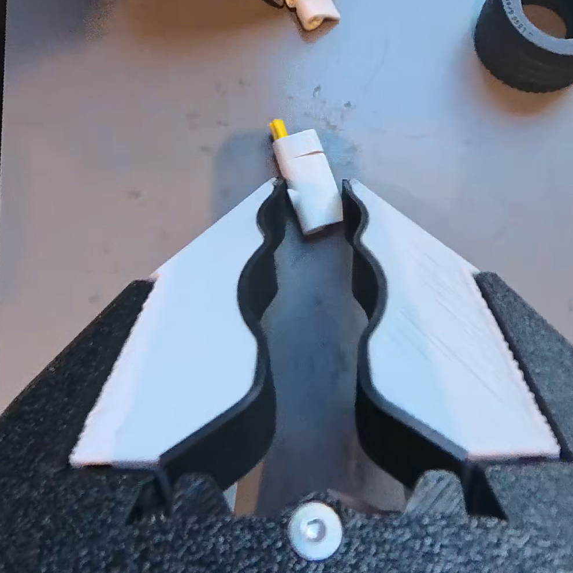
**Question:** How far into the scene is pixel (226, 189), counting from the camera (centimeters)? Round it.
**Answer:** 15 cm

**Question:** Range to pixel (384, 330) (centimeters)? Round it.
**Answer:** 8 cm

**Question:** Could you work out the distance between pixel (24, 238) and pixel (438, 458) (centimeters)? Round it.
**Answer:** 14 cm

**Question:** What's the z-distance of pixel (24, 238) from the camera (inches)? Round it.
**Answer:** 6 in

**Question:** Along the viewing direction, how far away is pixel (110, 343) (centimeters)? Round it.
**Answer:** 8 cm

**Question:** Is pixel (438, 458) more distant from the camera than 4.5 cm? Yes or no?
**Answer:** yes

